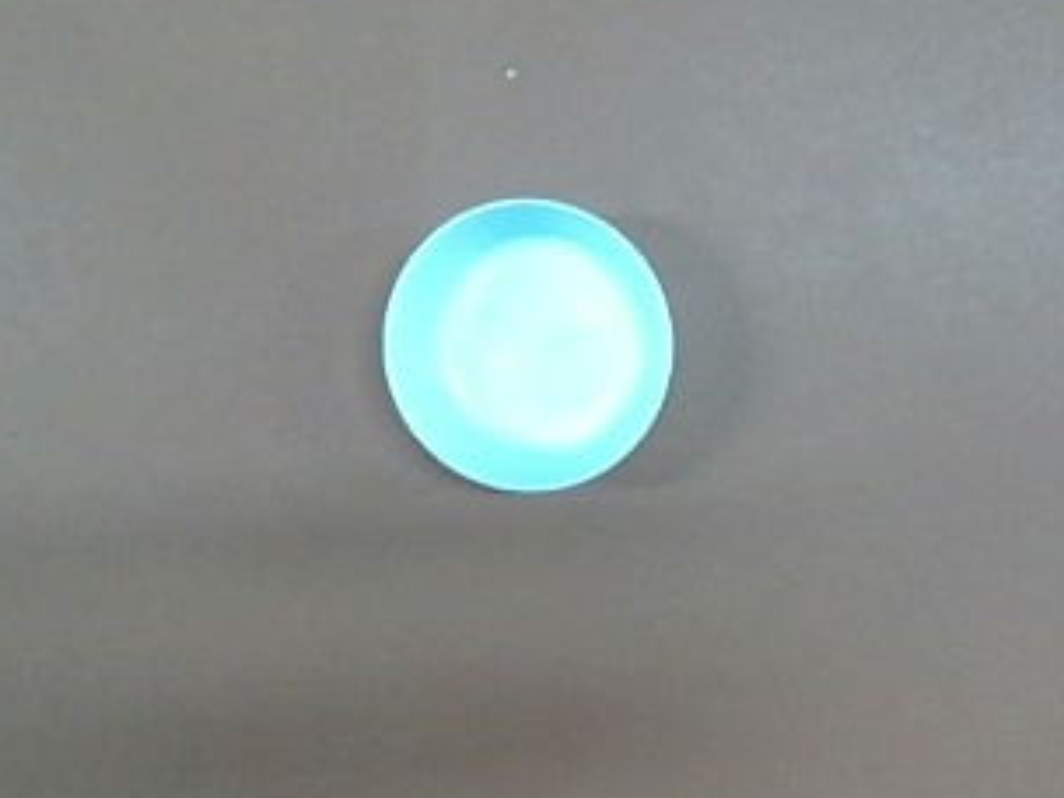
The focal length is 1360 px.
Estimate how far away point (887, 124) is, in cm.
58.2
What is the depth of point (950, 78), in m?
0.58
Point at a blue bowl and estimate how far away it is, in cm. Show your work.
Location: (533, 348)
Edge pixels: (383, 346), (673, 346)
Size in pixels = 673 - 383 = 290 px
Actual size ≈ 12.2 cm
Distance from the camera = focal length * actual size / size in pixels = 1360 * 12.2 / 290 = 57.2 cm
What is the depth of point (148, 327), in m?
0.61
